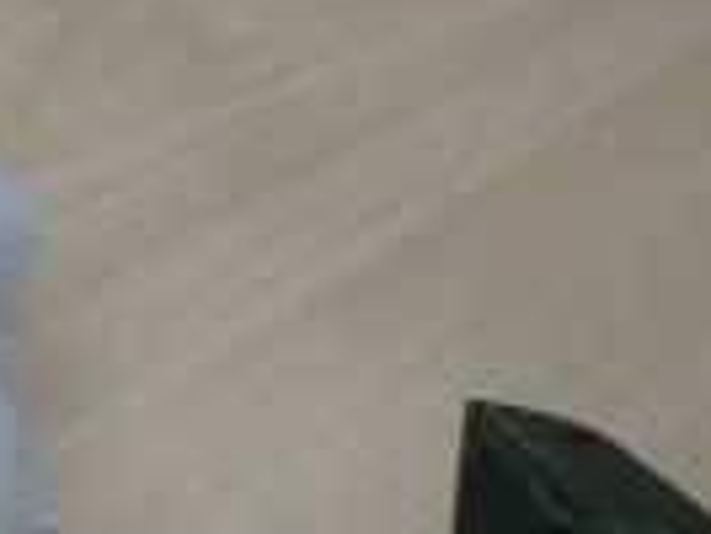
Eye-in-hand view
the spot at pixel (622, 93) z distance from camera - 23.9 cm
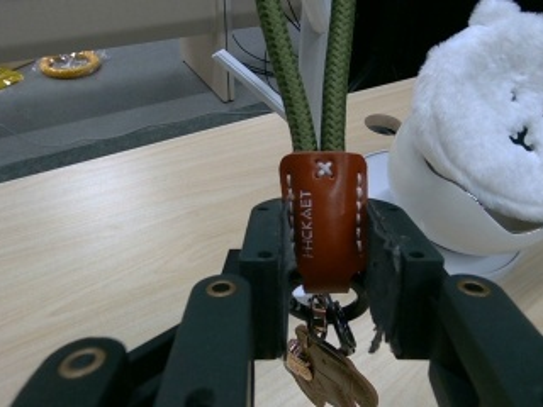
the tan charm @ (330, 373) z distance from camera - 8.8 cm
